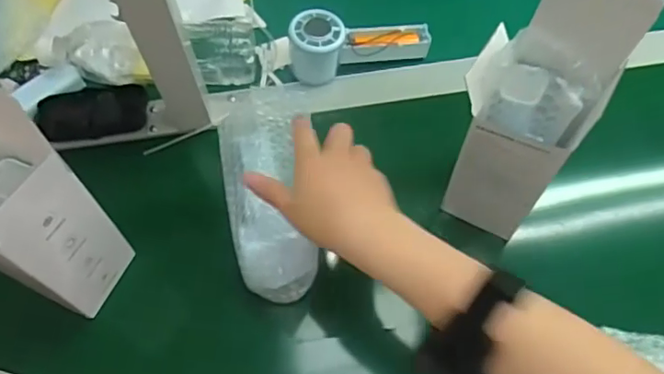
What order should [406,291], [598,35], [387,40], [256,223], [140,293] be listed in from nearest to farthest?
[406,291]
[598,35]
[256,223]
[140,293]
[387,40]

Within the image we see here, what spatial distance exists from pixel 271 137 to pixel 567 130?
0.253 m

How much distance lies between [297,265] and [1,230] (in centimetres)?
21.1

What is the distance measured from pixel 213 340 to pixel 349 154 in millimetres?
220

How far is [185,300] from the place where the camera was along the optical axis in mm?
516

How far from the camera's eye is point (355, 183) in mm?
393

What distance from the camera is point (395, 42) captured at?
590 millimetres

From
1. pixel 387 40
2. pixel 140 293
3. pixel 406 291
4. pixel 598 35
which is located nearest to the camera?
pixel 406 291

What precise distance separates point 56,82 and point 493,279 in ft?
1.642

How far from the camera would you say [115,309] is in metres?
0.510

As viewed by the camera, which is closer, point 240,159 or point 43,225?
point 43,225

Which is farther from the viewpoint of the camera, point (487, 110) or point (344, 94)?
point (344, 94)

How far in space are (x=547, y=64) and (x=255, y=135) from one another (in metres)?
0.255

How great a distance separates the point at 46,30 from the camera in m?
0.602

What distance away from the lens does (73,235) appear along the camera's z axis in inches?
16.75

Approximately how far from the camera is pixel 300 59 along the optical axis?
593 millimetres

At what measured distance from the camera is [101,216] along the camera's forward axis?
1.470 feet

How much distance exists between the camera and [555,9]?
14.87 inches

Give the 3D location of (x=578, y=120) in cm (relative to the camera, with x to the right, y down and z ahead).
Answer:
(17.7, -4.8, 40.1)

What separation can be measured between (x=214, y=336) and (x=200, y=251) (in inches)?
3.11

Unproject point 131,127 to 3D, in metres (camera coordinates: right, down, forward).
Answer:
(-0.213, -0.063, 0.588)

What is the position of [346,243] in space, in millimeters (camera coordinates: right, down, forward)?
(9, 37, 359)

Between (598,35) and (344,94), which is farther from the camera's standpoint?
(344,94)
